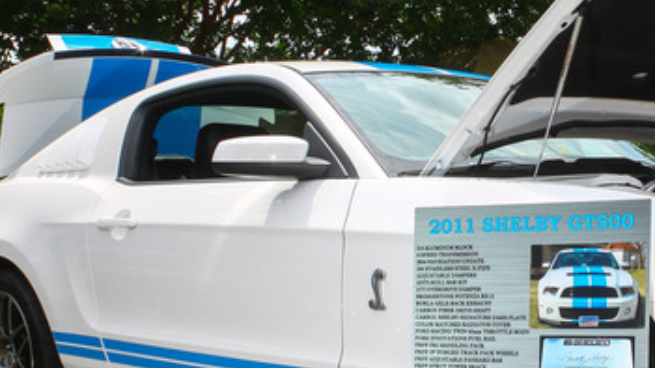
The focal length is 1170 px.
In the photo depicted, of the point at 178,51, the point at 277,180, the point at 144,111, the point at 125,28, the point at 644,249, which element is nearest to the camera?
the point at 644,249

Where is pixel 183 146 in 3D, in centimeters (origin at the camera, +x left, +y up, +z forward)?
(68, 18, 575)

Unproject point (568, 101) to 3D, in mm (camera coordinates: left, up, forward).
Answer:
(-865, 296, 4143)

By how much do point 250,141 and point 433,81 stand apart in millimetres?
1142

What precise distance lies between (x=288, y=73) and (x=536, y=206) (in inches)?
58.1

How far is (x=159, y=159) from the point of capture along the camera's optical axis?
5219 mm

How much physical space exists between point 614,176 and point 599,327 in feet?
2.68

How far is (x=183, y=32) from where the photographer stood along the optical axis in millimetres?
10368

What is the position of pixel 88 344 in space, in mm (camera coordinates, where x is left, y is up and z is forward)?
(931, -632, 4738)

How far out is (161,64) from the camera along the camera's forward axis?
256 inches

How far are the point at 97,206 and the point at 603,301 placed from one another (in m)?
2.47

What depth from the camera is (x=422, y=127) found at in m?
4.12

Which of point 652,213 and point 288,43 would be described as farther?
point 288,43

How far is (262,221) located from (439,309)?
0.97 m

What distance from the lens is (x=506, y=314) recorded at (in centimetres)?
314

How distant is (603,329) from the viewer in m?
2.96

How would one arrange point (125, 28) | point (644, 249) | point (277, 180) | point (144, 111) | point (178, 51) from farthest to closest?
1. point (125, 28)
2. point (178, 51)
3. point (144, 111)
4. point (277, 180)
5. point (644, 249)

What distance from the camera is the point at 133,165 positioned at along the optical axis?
4895 millimetres

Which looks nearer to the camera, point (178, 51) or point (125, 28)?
point (178, 51)

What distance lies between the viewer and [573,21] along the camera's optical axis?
3573 mm

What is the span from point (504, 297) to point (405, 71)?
1.67 meters

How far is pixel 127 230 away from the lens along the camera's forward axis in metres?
4.60

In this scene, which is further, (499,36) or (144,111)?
(499,36)
